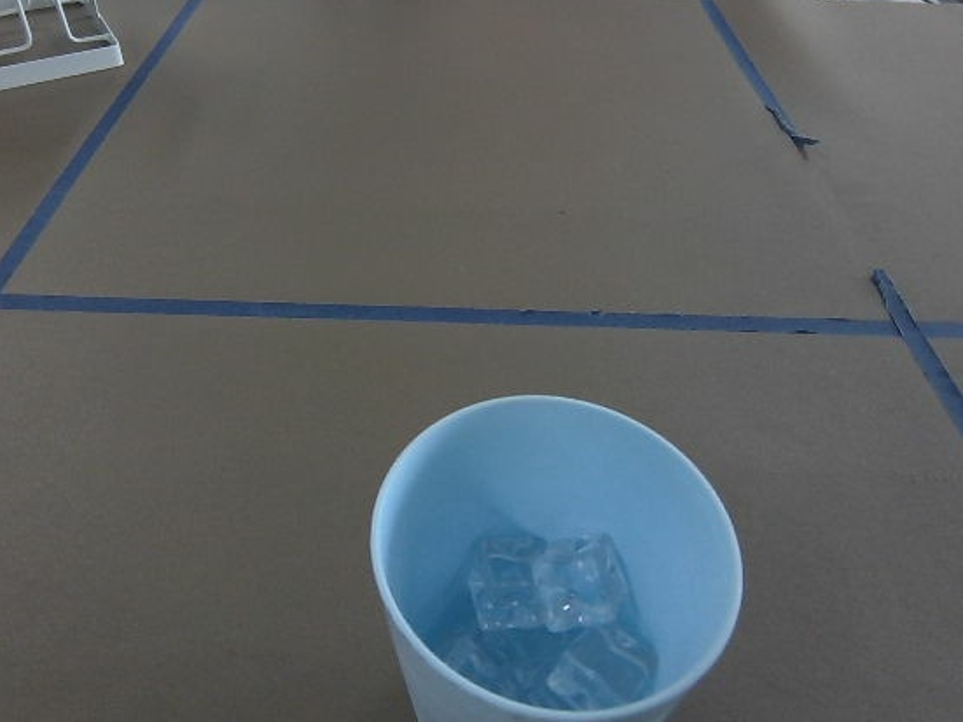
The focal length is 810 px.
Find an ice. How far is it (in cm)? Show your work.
Position in the image: (579, 574)
Opposite edges: (574, 539), (588, 627)
Apparent span = sqrt((588 - 574)**2 + (627 - 539)**2) = 89 px
Real span ~ 2.3 cm
Distance from the camera = focal length * real span / apparent span = 810 * 2.3 / 89 = 20.9 cm
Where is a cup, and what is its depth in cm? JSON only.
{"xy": [553, 467], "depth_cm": 21.6}
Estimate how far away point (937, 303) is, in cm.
36.5
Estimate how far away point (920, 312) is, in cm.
36.0
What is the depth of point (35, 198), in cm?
41.4
